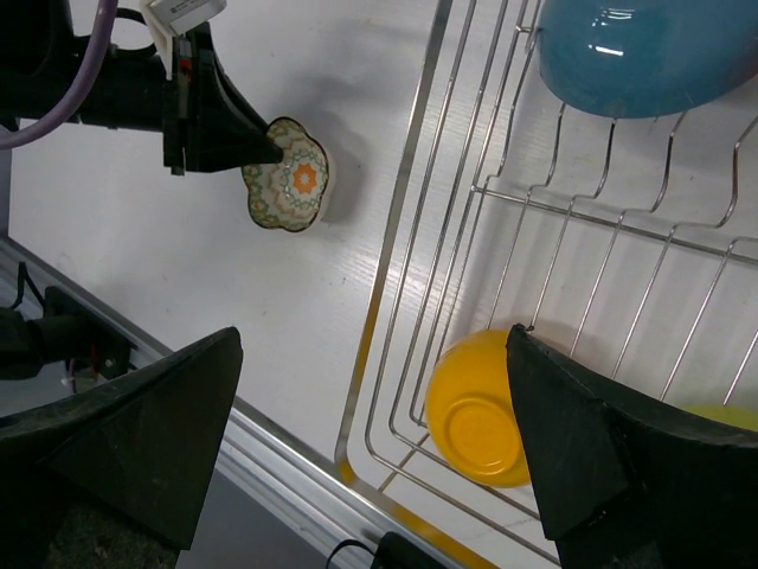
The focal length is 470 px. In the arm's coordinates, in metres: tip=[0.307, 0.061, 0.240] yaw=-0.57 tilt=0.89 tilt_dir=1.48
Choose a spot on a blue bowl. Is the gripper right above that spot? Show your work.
Blue bowl: at (617, 58)
Going straight down, the gripper lands at: (536, 277)
Offset right in the picture ≈ 0.056 m
Offset up in the picture ≈ 0.116 m
Picture right, in the arm's axes = (cos(yaw), sin(yaw)) = (cos(-0.57), sin(-0.57)) = (0.842, -0.540)
Picture up, in the arm's axes = (-sin(yaw), cos(yaw)) = (0.540, 0.842)
Move = offset right · picture right + offset up · picture up = 0.056 · (0.842, -0.540) + 0.116 · (0.540, 0.842) = (0.110, 0.067) m
Target = tip + move = (0.307, 0.061) + (0.110, 0.067) = (0.417, 0.128) m
Length of the move = √(0.110² + 0.067²) = 0.129 m
Lined up (within 0.02 m)? 0.129 ≥ 0.02, so no
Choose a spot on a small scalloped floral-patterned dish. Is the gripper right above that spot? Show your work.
Small scalloped floral-patterned dish: at (288, 190)
Going straight down, the gripper lands at: (536, 277)
Offset right in the picture ≈ -0.223 m
Offset up in the picture ≈ 0.072 m
Picture right, in the arm's axes = (cos(yaw), sin(yaw)) = (cos(-0.57), sin(-0.57)) = (0.842, -0.540)
Picture up, in the arm's axes = (-sin(yaw), cos(yaw)) = (0.540, 0.842)
Move = offset right · picture right + offset up · picture up = -0.223 · (0.842, -0.540) + 0.072 · (0.540, 0.842) = (-0.149, 0.181) m
Target = tip + move = (0.307, 0.061) + (-0.149, 0.181) = (0.158, 0.242) m
Length of the move = √((-0.149)² + 0.181²) = 0.234 m
Lined up (within 0.02 m)? 0.234 ≥ 0.02, so no
